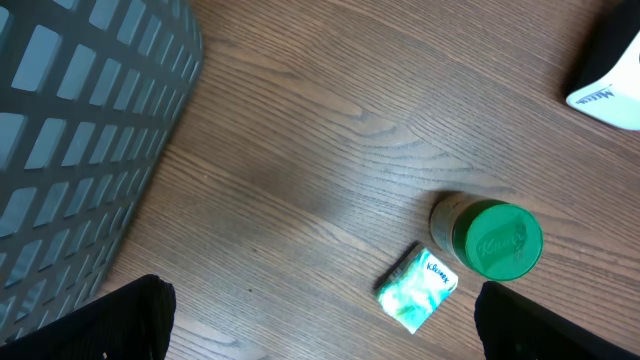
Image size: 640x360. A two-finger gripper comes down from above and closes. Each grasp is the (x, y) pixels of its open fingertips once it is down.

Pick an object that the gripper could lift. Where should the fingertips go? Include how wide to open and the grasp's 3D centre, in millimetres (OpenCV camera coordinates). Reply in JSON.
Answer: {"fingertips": [[464, 277], [505, 190]], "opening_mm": 87, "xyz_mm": [149, 49, 293]}

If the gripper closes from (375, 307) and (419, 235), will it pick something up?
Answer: No

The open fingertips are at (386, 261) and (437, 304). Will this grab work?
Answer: Yes

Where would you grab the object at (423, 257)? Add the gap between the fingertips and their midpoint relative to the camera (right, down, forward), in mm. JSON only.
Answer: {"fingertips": [[385, 253], [455, 294]], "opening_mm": 88, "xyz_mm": [106, 99, 343]}

